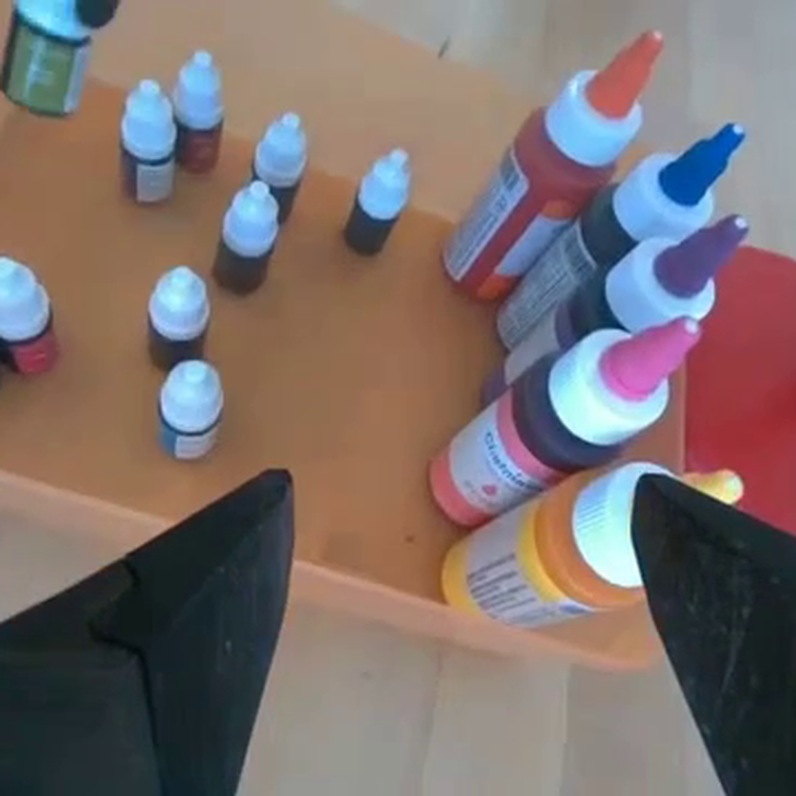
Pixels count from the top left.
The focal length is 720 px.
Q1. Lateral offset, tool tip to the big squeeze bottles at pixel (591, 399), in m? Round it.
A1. right: 0.04

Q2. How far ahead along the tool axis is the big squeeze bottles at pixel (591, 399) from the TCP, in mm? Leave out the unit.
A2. 71

